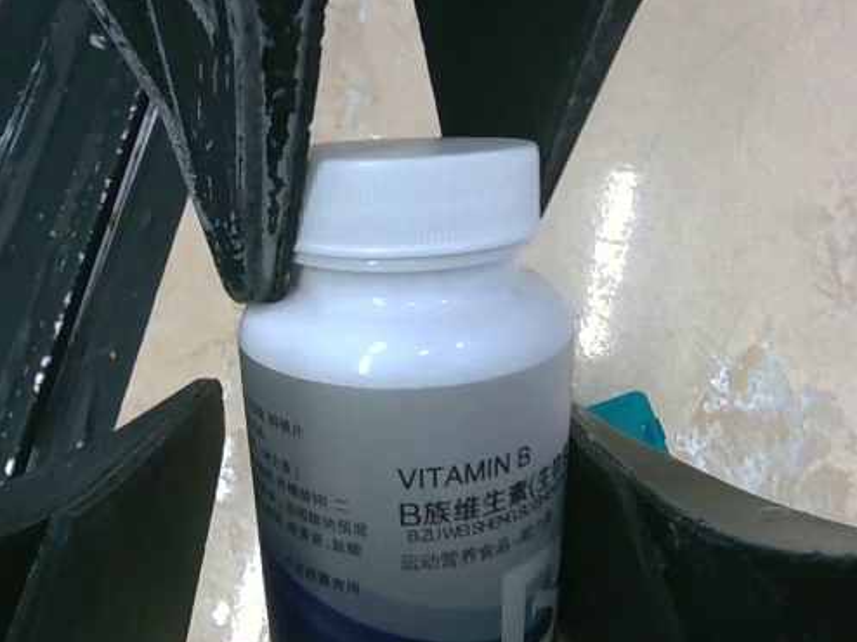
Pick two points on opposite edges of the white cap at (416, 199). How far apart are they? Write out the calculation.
Physical span ~ 3.2 cm
Edges: (306, 199), (538, 199)
Span in the image = 538 - 306 = 232 px
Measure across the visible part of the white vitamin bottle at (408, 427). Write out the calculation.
Physical span ~ 4.6 cm
Edges: (248, 427), (568, 427)
Span in the image = 568 - 248 = 320 px
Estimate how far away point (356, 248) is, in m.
0.084
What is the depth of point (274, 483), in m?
0.097
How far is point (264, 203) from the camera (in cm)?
8.2
